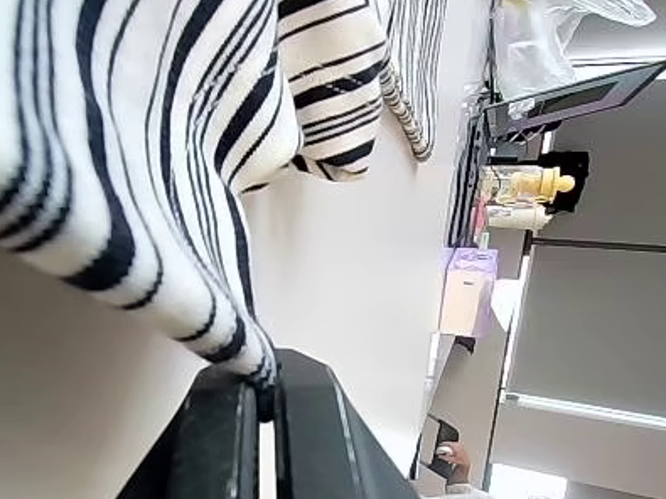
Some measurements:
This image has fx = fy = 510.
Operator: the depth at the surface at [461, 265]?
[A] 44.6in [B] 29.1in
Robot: [B] 29.1in
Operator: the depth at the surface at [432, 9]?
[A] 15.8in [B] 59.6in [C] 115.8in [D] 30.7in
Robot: [A] 15.8in
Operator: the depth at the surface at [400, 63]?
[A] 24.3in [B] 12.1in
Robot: [B] 12.1in
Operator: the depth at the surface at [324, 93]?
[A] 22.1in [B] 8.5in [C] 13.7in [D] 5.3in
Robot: [D] 5.3in
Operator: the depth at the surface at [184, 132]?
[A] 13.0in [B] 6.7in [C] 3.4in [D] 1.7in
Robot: [C] 3.4in
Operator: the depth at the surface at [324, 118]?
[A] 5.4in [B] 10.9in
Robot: [A] 5.4in
